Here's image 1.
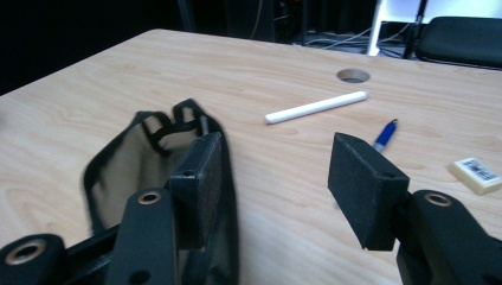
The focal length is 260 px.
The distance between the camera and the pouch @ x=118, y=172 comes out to 0.221 meters.
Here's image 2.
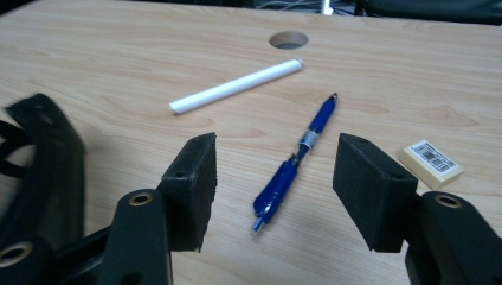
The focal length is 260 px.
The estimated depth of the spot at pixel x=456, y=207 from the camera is 0.064 meters.
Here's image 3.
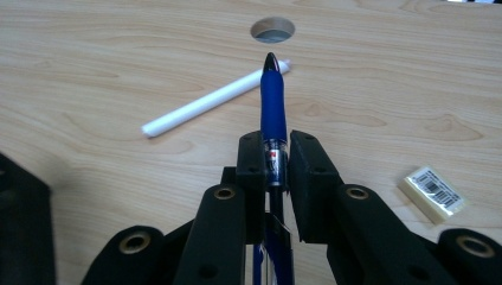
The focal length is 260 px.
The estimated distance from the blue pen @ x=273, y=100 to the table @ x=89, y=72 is 0.253 meters.
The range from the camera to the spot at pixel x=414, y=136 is 0.196 meters.
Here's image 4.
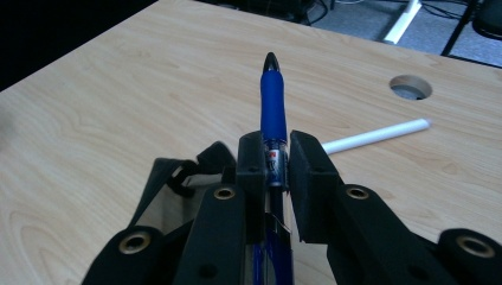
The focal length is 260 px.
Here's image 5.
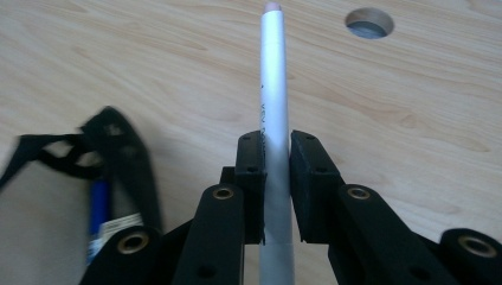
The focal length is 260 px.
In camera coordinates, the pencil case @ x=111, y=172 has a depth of 0.139 meters.
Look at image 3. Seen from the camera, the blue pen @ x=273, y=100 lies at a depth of 0.116 meters.
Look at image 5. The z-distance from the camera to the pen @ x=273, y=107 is 0.104 meters.
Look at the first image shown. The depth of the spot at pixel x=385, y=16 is 1.431 meters.
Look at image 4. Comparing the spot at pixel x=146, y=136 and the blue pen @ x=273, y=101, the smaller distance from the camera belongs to the blue pen @ x=273, y=101.
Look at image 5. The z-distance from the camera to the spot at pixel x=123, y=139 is 0.156 meters.
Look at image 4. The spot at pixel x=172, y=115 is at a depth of 0.344 meters.
